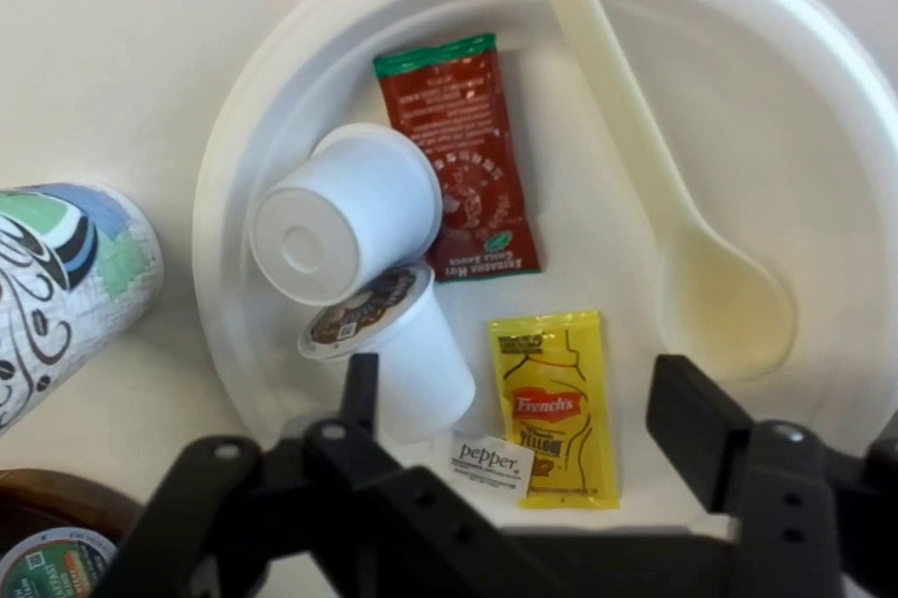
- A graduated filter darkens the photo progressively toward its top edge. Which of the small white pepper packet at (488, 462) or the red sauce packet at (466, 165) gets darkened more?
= the red sauce packet
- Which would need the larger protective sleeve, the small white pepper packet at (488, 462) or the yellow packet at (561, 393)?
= the yellow packet
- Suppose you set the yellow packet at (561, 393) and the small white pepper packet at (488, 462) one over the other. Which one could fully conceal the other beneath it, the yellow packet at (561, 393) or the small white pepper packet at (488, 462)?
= the yellow packet
